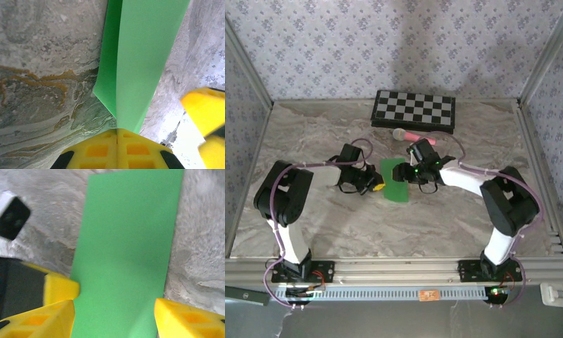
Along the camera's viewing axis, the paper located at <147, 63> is 119 millimetres out.
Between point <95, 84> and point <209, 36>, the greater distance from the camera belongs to point <209, 36>.
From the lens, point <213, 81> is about 576 millimetres away.
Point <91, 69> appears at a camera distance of 76 millimetres.
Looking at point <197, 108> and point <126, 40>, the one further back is point <197, 108>.
